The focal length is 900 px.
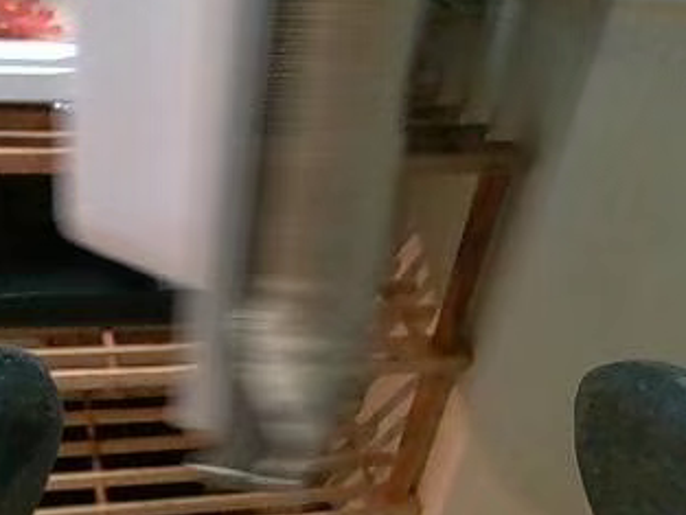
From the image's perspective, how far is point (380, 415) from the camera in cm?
86.5

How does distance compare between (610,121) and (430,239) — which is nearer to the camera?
(610,121)

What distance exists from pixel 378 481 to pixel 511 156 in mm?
381

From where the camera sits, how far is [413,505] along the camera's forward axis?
2.853ft

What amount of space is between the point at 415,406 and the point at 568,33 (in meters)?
0.352

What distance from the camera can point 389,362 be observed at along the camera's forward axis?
2.542ft

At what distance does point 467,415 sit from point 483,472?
7.4 cm

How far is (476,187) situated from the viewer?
0.715 metres

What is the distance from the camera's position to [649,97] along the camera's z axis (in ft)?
2.162

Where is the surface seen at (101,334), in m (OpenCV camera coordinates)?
(-0.200, 0.064, 0.722)

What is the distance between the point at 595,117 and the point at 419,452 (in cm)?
35.6

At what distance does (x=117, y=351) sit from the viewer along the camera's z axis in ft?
2.296

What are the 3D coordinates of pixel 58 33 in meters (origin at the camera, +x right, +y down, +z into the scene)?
(-0.196, -0.154, 0.605)

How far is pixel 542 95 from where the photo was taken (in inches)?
26.52

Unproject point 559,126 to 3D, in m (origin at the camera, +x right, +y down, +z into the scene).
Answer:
(0.153, -0.092, 0.661)

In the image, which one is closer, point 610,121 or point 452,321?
point 610,121

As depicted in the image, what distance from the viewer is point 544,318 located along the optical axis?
0.753m

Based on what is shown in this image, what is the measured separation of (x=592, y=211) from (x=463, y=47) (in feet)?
0.582

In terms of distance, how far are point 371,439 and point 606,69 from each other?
0.439 m

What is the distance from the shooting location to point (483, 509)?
0.868m
